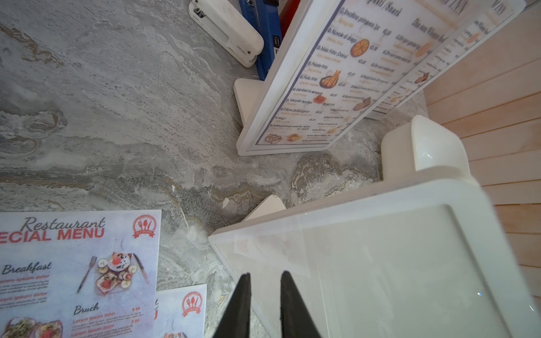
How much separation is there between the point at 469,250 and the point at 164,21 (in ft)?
1.099

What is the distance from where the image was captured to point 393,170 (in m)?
0.364

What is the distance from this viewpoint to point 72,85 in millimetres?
186

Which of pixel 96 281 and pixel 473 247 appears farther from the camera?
pixel 96 281

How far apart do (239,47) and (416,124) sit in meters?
0.342

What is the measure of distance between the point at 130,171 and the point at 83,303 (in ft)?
0.372

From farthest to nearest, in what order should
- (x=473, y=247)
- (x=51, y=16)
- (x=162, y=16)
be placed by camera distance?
(x=162, y=16)
(x=51, y=16)
(x=473, y=247)

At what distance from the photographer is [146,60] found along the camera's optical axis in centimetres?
22.2

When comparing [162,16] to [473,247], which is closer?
[473,247]

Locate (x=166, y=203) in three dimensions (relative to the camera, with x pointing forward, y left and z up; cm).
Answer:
(20.6, 10.7, -3.1)

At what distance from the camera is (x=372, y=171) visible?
381 mm

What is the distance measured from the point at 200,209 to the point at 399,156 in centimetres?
35.9

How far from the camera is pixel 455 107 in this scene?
1.824ft

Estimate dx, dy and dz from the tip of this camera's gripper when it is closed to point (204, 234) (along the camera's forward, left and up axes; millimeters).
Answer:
(123, 70, -16)

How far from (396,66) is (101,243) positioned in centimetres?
32.3

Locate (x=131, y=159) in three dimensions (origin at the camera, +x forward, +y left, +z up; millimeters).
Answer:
(198, 140, 13)

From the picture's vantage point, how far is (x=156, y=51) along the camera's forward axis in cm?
22.8

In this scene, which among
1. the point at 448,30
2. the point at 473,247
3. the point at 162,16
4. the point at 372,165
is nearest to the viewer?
the point at 473,247

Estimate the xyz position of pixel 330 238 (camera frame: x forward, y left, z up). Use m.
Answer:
(0.111, -0.038, -0.036)

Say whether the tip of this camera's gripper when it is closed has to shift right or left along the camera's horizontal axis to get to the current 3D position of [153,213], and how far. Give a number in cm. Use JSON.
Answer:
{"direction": "left", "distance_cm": 11.8}

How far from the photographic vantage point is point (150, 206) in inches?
7.82

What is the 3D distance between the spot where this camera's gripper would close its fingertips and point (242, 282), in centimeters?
1.5

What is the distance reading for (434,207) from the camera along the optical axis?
0.072 m

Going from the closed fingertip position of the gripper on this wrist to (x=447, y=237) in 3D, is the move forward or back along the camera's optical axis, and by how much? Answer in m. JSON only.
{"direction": "back", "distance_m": 0.021}

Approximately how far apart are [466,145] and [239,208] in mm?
686

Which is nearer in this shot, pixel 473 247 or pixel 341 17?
pixel 473 247

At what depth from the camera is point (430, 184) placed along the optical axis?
0.070 m
